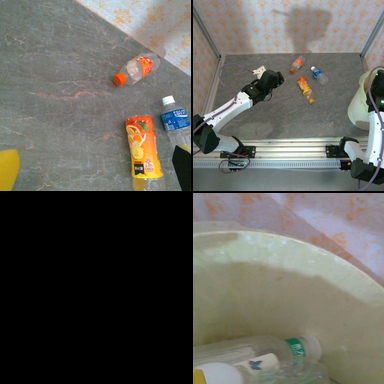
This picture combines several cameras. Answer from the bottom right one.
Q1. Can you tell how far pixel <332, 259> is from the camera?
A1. As far as I can tell, pixel <332, 259> is 20.6cm from the camera.

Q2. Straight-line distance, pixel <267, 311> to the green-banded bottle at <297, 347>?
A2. Pixel <267, 311> and the green-banded bottle at <297, 347> sit about 5.8cm from each other.

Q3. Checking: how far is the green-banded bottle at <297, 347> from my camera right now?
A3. The camera is separated from the green-banded bottle at <297, 347> by 26.1cm.

